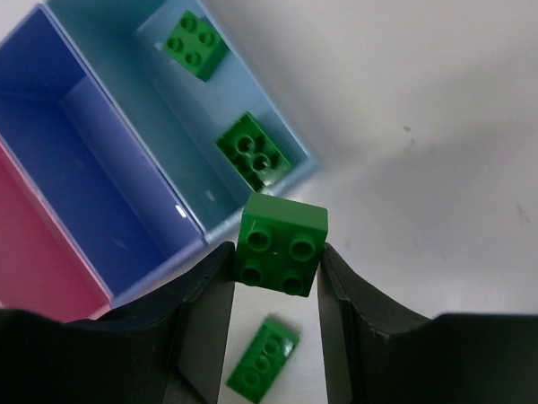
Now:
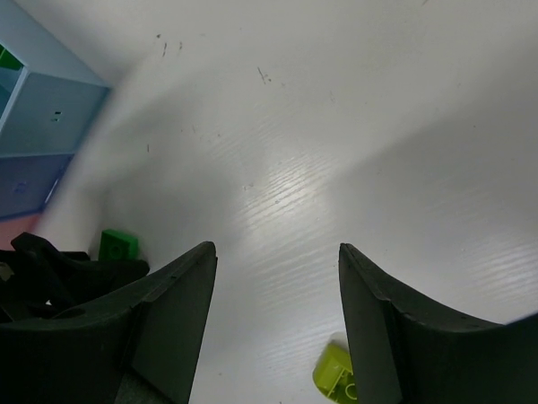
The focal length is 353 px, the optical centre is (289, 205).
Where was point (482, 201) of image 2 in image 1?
out of view
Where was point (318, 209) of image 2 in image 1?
hidden
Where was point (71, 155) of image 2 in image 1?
hidden
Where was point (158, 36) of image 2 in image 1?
[406, 128]
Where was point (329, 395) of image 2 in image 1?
out of view
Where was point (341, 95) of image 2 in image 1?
out of view
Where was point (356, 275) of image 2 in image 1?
on the gripper
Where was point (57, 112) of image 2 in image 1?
hidden
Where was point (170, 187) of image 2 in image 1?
hidden
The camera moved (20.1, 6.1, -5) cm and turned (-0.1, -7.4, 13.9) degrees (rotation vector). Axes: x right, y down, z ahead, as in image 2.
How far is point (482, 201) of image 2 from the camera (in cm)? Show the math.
In image 1: out of view, so can't triangulate
Depth by eye ≈ 23.7 cm
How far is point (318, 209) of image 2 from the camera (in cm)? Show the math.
In image 1: hidden, so can't triangulate
Depth by eye ≈ 26.8 cm
